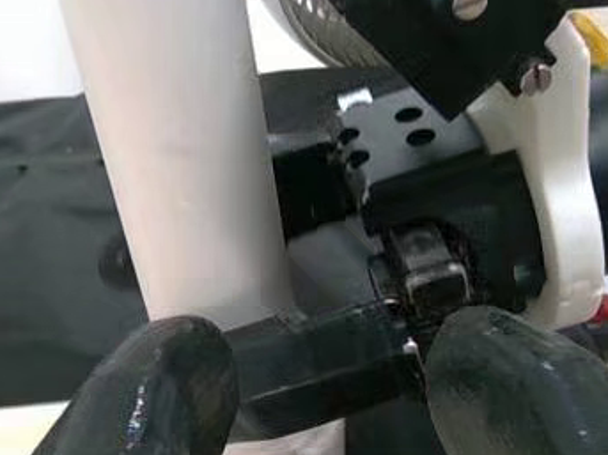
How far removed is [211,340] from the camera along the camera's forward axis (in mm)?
112

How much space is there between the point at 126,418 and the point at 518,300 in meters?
0.106

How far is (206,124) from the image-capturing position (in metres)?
0.140

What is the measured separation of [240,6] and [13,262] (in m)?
0.234

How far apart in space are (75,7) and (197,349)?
0.069 meters

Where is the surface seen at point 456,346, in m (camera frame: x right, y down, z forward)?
(0.020, 0.016, 0.097)

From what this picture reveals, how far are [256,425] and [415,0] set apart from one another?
80mm

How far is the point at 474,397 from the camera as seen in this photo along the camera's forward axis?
0.085 m

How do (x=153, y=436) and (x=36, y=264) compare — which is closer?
(x=153, y=436)

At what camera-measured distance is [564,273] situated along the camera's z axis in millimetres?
145

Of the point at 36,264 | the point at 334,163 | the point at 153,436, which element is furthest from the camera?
the point at 36,264

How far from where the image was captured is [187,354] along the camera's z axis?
9.1cm

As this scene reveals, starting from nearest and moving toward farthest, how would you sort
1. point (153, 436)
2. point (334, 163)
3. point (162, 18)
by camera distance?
point (153, 436), point (162, 18), point (334, 163)

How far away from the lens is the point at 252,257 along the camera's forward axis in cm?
15.6

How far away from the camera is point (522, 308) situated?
0.512ft

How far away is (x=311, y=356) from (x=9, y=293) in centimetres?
21.8

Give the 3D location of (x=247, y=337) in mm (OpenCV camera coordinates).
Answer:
(-11, 22, 141)

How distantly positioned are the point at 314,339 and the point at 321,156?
58 millimetres

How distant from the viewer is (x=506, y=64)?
0.397 feet

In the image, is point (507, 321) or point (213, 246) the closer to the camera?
point (507, 321)

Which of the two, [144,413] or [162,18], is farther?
[162,18]

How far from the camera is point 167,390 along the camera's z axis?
0.246 feet

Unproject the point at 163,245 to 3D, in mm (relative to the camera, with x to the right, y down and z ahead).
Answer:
(-29, 4, 149)
